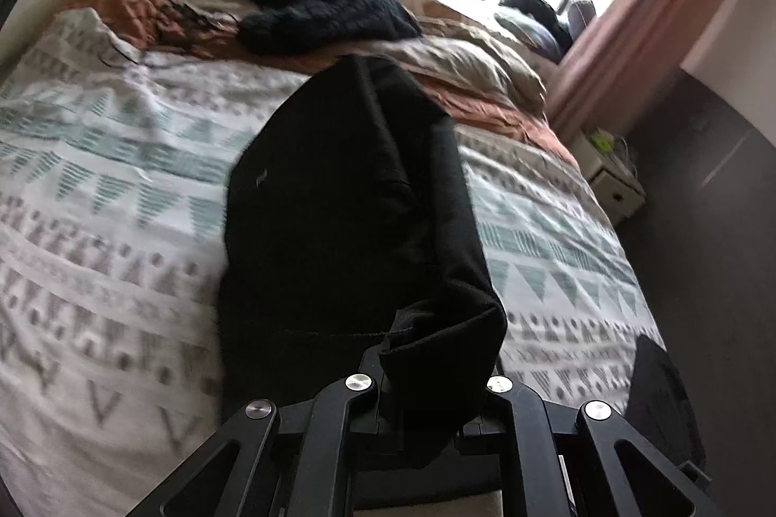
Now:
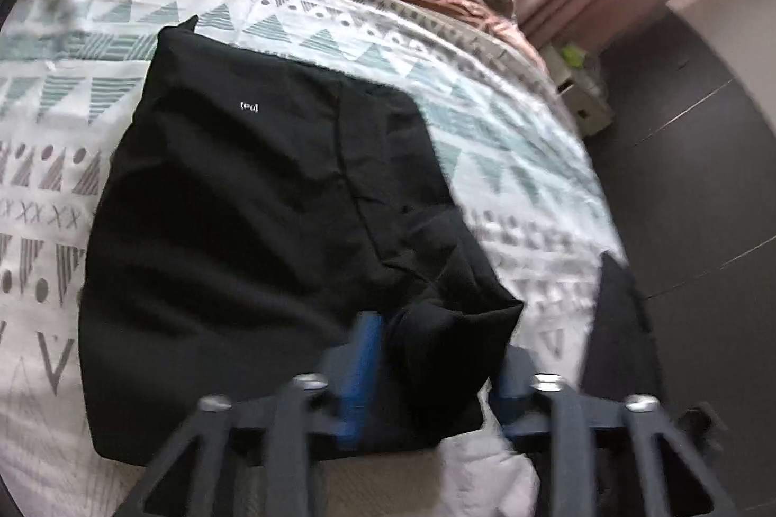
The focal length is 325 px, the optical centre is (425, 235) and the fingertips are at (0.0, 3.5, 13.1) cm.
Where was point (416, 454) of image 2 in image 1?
[474, 499]
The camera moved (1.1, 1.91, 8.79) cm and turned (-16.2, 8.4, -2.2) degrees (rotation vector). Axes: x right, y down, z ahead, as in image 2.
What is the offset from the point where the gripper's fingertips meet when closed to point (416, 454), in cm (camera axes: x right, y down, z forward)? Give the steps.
Match in image 1: (474, 499)
Lens distortion: too large to triangulate
Estimated depth ≈ 21.3 cm
Right of the camera ≈ -0.7 cm
Down from the camera ≈ 17.2 cm
Offset = (right, down, depth) − fingertips = (-0.7, 17.2, 21.3) − (0.0, 3.5, 13.1) = (-0.7, 13.7, 8.2) cm
Is that point where the fingertips would close? no
